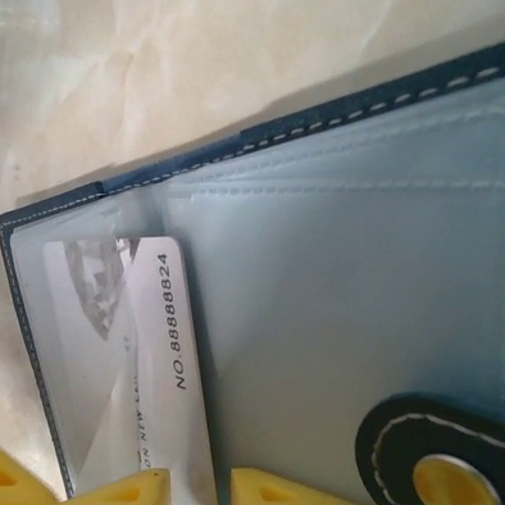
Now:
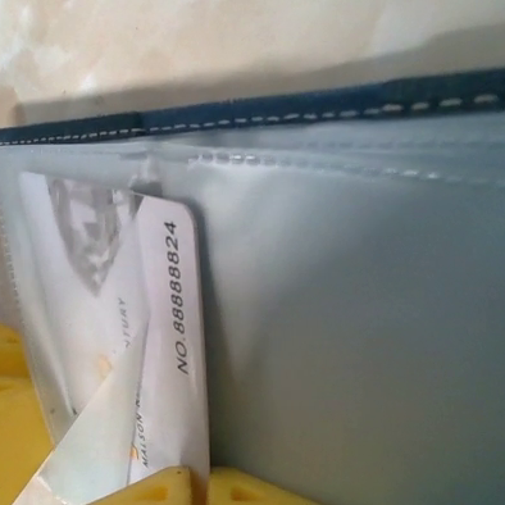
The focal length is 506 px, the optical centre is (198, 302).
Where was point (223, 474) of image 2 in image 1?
on the gripper
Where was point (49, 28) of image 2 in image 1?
out of view
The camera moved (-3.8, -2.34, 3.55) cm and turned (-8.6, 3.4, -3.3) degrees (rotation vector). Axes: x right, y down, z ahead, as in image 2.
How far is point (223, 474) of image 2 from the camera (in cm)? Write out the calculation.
Same point in image 1: it moves with the camera, so can't triangulate
Estimated depth ≈ 8.5 cm
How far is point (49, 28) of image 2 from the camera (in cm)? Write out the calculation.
Same point in image 1: out of view, so can't triangulate
Estimated depth ≈ 10.5 cm
